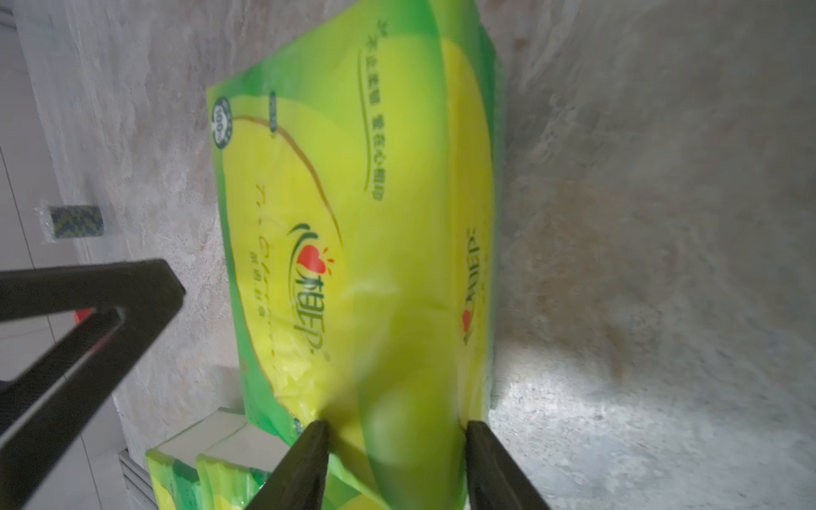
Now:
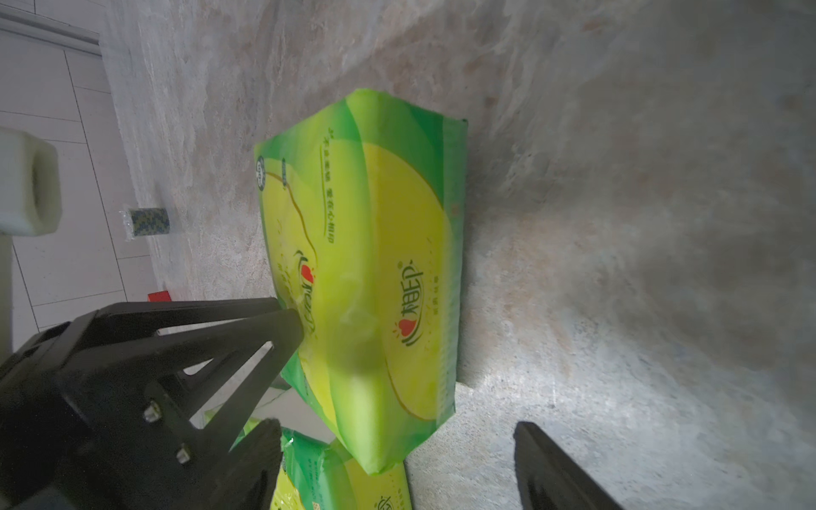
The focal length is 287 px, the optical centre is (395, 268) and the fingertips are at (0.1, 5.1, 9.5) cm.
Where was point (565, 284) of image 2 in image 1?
[619, 265]
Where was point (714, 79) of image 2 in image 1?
out of view
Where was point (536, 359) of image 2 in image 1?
[579, 361]
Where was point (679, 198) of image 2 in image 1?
[775, 148]
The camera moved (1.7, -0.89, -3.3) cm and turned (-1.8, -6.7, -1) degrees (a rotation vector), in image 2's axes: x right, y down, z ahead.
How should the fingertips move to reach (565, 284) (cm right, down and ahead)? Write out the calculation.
Match in image 1: (619, 265)
Lens distortion: small
Corrected for the turn = (619, 265) rotated by (1.8, 6.7, 1) degrees = (679, 260)
Parallax in x = 679 - 565 = 114 px
Pixels from centre = 679 - 395 = 284 px
Depth = (focal length * move right - pixels from centre * move ahead) / parallax = (287 * 1.7 - 284 * (-3.3)) / 114 = (487.9 - (-937.2)) / 114 = 1425.1 / 114 = 12.5 cm
Right of the camera = (x - centre x) * depth / focal length = (565 - 395) * 12.5 / 287 = 7.4 cm
Down from the camera = (y - centre y) * depth / focal length = (284 - 268) * 12.5 / 287 = 0.7 cm
Offset = (right, down, depth) - fingertips = (7.4, 0.7, 12.5) - (0.1, 5.1, 9.5) = (7.3, -4.4, 3.0) cm
Would the fingertips close on that exact spot? no
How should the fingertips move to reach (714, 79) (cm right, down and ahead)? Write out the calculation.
Match in image 1: out of view, so can't triangulate
Depth ~ 8.9 cm
Right of the camera ~ 9.9 cm
Down from the camera ~ -5.5 cm
Offset = (right, down, depth) - fingertips = (9.9, -5.5, 8.9) - (0.1, 5.1, 9.5) = (9.8, -10.6, -0.6) cm
Would the fingertips close on that exact spot? no
